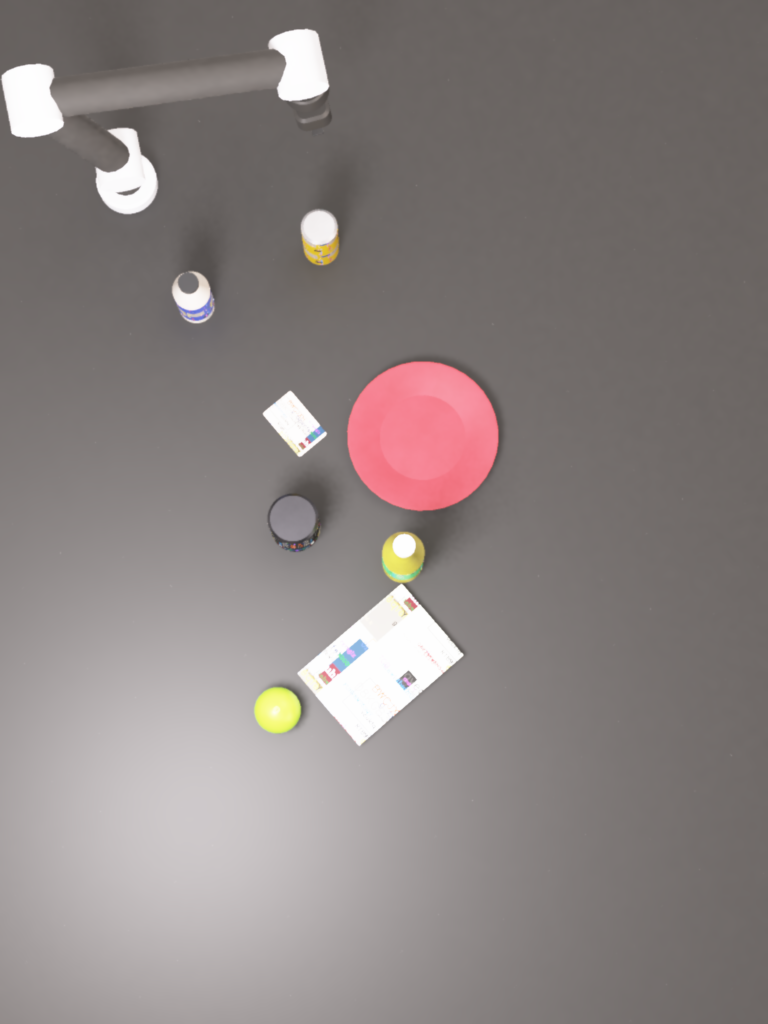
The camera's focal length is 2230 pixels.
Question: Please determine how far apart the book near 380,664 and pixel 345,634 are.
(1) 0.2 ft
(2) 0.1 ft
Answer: 1

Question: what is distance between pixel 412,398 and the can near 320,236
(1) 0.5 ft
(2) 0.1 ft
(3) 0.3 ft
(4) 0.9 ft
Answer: 4

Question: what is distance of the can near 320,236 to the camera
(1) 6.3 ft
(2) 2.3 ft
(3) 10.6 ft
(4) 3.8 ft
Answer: 3

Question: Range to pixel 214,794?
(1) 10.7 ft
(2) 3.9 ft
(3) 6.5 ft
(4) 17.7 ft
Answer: 1

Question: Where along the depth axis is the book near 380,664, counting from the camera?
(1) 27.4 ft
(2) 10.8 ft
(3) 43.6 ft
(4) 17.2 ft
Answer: 2

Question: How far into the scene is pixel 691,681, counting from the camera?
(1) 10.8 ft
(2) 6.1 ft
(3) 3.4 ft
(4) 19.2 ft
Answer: 1

